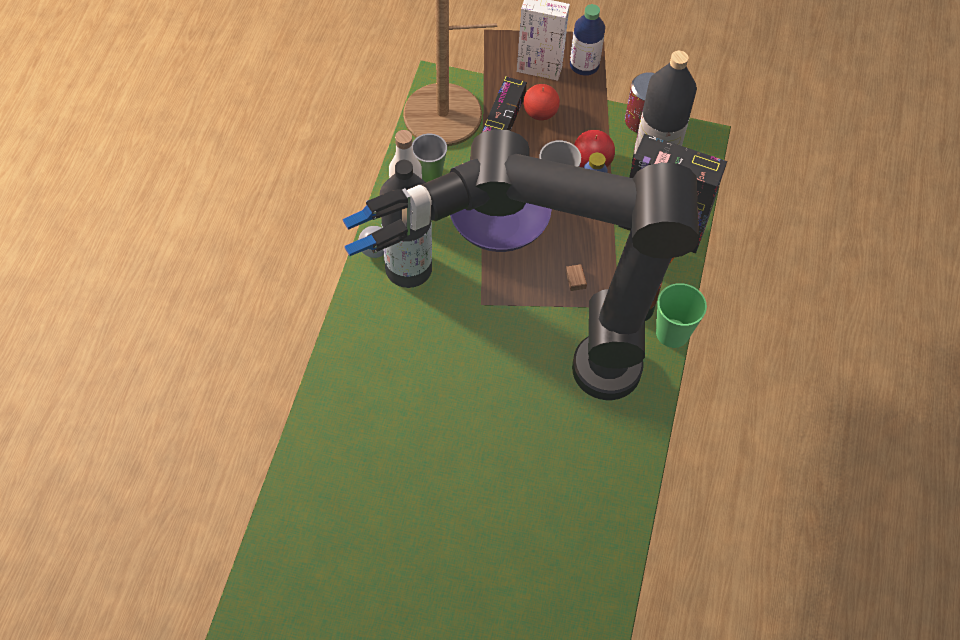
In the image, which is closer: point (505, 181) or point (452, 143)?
point (505, 181)

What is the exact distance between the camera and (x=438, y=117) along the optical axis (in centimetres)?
244.8

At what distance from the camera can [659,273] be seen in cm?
184.4

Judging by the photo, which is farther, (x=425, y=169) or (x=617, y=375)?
(x=425, y=169)

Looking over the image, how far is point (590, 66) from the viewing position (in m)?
2.508

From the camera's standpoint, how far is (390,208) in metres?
1.854

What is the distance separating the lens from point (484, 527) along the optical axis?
2.033m

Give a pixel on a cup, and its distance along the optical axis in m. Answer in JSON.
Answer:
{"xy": [681, 311], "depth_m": 2.214}

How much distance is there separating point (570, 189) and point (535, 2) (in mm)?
707

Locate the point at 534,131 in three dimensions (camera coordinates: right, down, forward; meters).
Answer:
(0.110, -0.379, 2.453)

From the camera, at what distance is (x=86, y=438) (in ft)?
9.931

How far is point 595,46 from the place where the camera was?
2.459m

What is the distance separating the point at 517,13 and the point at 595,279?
5.688ft

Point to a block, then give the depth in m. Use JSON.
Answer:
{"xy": [576, 277], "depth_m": 2.261}

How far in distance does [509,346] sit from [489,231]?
249 mm

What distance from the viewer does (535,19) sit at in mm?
2388

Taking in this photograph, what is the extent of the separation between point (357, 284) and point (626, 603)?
29.87 inches

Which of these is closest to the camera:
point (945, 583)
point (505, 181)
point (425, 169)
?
point (505, 181)

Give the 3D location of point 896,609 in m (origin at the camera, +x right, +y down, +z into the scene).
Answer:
(0.977, 0.679, 2.860)
